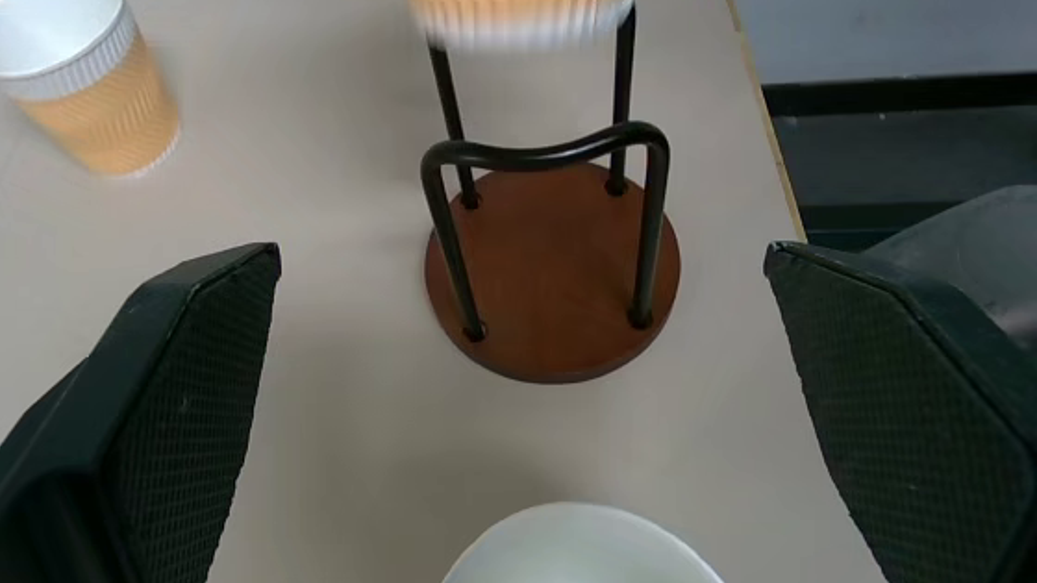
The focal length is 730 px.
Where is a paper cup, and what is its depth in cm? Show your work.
Position in the image: (71, 80)
Endpoints: (38, 123), (133, 16)
Size in pixels = √((133 − 38)² + (123 − 16)²) = 143 px
Actual size ≈ 6.6 cm
Depth = focal length × actual size / size in pixels = 730 × 6.6 / 143 = 33.7 cm
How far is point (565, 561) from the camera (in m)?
0.200
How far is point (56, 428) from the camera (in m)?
0.061
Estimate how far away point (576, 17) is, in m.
0.170
